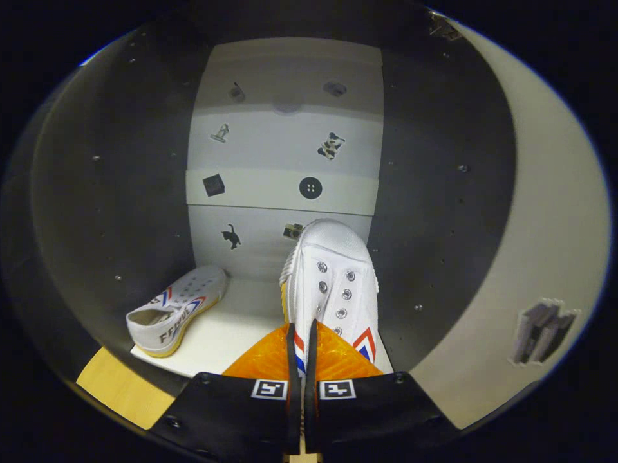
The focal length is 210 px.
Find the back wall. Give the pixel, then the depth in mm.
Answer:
(281,148), 365 mm

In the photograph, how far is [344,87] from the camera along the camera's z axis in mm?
319

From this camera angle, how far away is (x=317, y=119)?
34.5 centimetres

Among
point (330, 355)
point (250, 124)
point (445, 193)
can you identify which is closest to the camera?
point (330, 355)

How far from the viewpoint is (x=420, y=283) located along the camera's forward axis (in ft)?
0.710

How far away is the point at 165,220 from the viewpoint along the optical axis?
32.2cm

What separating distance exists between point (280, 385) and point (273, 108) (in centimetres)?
44.1

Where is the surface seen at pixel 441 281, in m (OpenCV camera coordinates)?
(0.134, 0.057, 0.178)

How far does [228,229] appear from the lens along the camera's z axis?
0.417 meters

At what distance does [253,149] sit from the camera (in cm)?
36.3

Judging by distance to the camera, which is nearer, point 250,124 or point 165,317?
point 165,317

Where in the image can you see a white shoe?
(333, 276)

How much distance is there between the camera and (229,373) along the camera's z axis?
0.232ft

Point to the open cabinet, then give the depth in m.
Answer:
[442,212], 0.185 m

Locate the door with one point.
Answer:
(545, 257)

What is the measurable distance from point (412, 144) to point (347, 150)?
0.151 metres

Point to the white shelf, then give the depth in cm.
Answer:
(223,334), 25.6 cm

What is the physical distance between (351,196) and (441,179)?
0.223 metres

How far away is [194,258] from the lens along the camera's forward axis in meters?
0.435

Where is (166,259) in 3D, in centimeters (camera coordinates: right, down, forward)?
(-26.5, 5.7, 32.6)

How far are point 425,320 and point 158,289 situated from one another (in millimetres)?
412

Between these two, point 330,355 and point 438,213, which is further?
point 438,213
